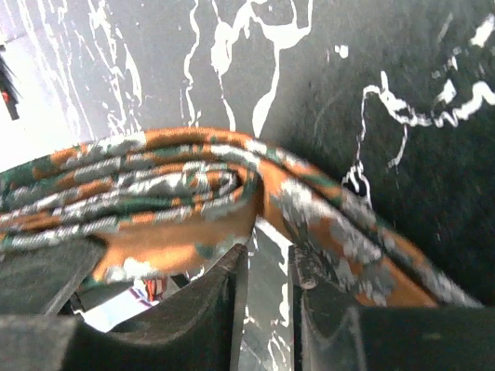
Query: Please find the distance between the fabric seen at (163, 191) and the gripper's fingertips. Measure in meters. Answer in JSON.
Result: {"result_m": 0.044}
